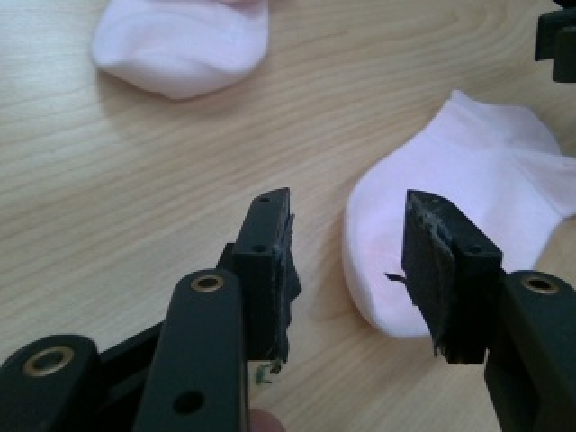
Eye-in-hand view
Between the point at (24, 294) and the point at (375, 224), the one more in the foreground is the point at (24, 294).
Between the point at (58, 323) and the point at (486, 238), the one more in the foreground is the point at (486, 238).
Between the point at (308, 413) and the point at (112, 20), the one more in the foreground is the point at (308, 413).
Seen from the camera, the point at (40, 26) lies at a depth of 174 millimetres.
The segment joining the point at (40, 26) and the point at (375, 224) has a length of 167 millimetres.
